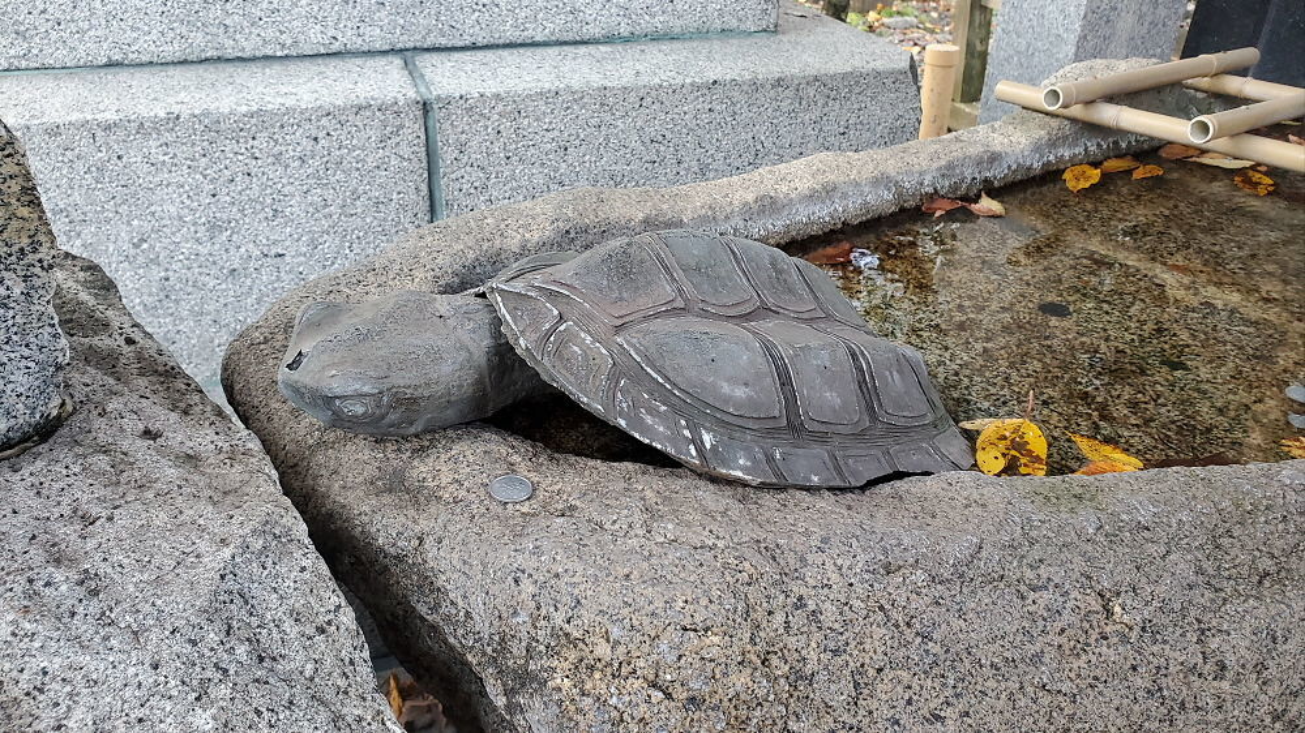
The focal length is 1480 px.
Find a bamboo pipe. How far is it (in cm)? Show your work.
Location: (1149, 77)
Edges: (1042, 101), (1258, 54)
Apparent size = sqrt((1258 - 1042)**2 + (101 - 54)**2) = 221 px
Physical size ~ 27.0 cm
Depth = focal length * physical size / apparent size = 1480 * 27.0 / 221 = 180.8 cm
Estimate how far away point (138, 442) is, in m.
1.071
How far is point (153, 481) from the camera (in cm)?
102.9
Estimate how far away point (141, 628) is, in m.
0.917
